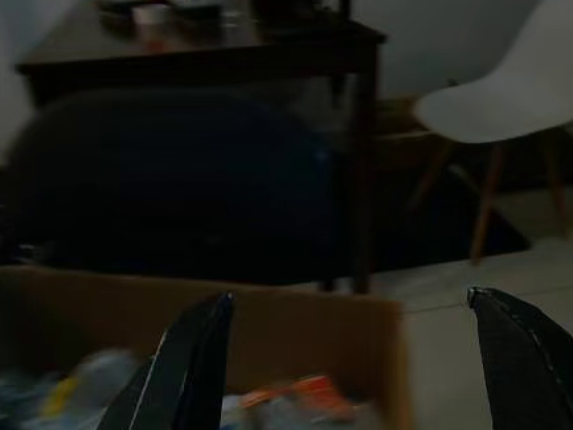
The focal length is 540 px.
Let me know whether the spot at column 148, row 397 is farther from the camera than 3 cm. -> yes
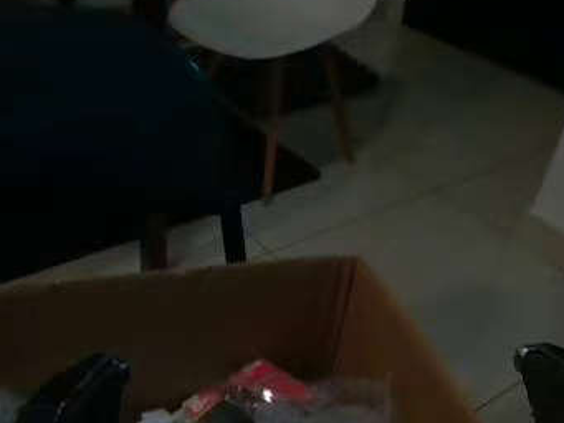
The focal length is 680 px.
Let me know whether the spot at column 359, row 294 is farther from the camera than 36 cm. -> yes
